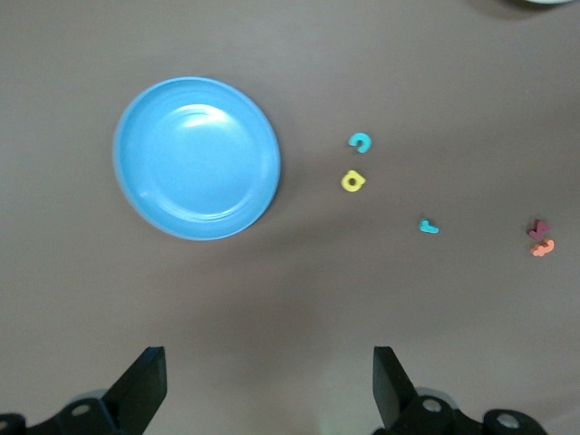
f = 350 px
1. Along the approach axis, how far is the blue plate located at (196,153) ahead of the jaws?
28.8cm
2. To aim straight at the blue plate located at (196,153), how far up or down in the tool frame should the gripper travel?
12.3cm up
3. need to line the fingers up with the blue plate located at (196,153), which way, left or right?
left
